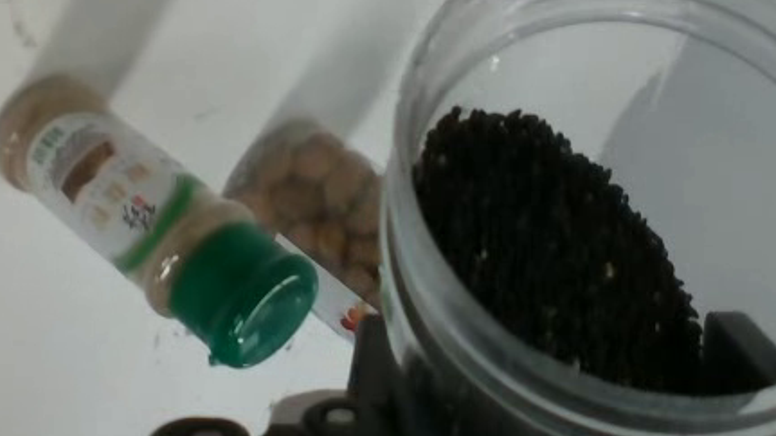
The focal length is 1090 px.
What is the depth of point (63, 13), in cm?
31.7
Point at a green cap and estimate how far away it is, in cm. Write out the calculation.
Position in the image: (245, 292)
Endpoints: (194, 250), (290, 335)
Span in the image = sqrt((290 - 194)**2 + (335 - 250)**2) = 128 px
Actual span ~ 3.6 cm
Depth = focal length * actual span / span in the image = 1090 * 3.6 / 128 = 30.7 cm
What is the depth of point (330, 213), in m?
0.417
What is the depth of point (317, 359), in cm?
60.4
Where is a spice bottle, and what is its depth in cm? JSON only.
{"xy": [209, 269], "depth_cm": 28.8}
